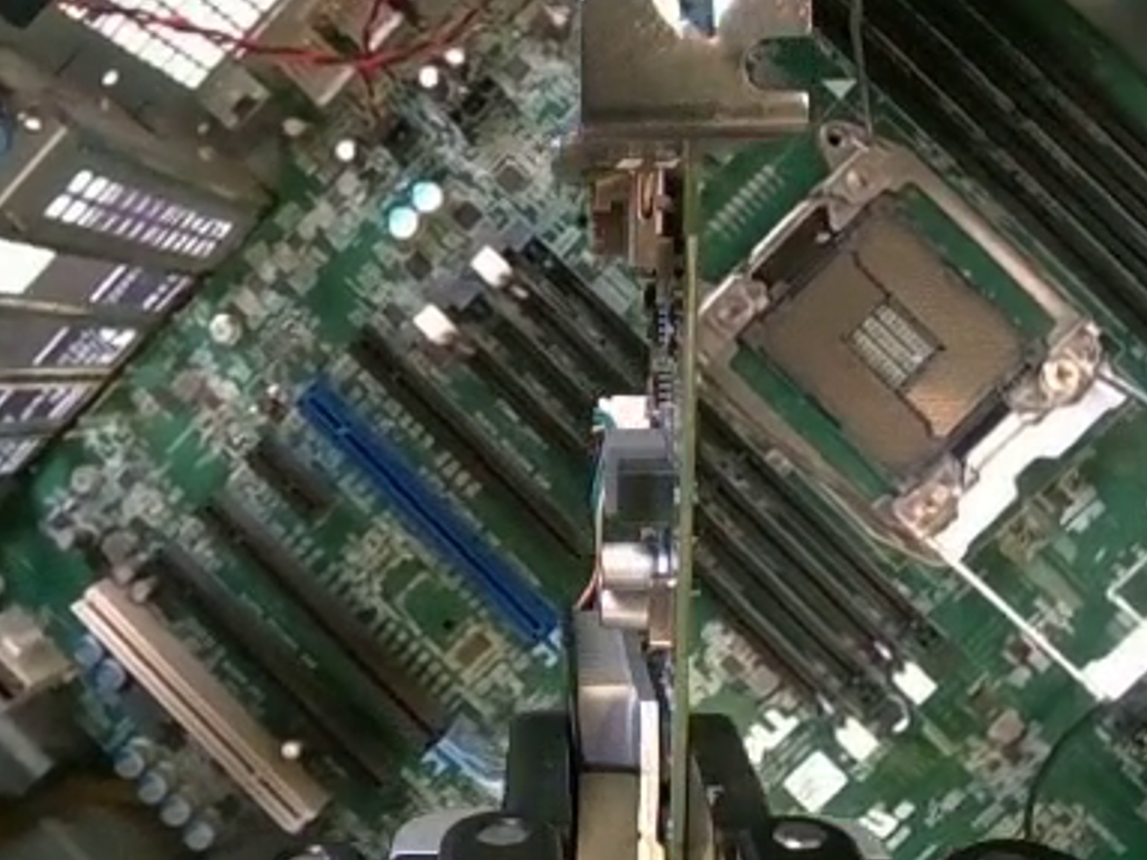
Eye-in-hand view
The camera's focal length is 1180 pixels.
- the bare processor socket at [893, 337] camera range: 30 centimetres
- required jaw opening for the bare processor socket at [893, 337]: 8 centimetres
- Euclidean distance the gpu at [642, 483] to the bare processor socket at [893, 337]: 17 centimetres
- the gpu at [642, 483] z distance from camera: 15 centimetres
